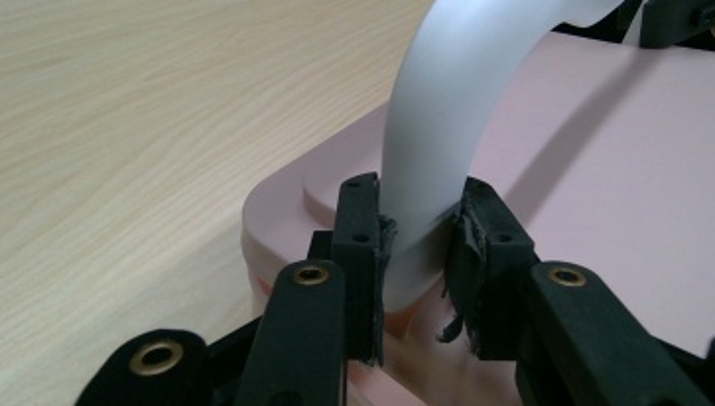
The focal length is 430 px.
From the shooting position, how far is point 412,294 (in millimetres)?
101

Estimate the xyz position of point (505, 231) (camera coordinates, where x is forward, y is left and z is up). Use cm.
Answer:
(8.0, -2.8, -0.5)

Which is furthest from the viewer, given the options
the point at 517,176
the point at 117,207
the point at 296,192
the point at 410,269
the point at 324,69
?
the point at 324,69

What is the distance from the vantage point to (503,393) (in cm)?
8.6

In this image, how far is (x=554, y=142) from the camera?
160 millimetres

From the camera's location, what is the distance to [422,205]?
0.09 m

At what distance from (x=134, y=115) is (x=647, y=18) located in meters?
0.35

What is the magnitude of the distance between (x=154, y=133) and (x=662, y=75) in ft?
1.10

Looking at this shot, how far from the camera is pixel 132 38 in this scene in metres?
0.39

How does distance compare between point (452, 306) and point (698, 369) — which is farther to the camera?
point (452, 306)

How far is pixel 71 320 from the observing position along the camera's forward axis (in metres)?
0.26

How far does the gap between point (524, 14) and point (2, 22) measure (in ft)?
1.50

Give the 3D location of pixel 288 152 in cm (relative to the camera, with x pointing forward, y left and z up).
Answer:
(36.1, 5.7, 4.2)

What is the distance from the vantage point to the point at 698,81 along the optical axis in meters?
0.18

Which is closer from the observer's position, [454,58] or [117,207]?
[454,58]

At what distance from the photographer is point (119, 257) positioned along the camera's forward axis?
28.3 centimetres

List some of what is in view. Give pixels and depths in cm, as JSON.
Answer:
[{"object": "pink lid", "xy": [627, 198], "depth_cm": 13.6}]

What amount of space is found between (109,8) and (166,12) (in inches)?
1.94
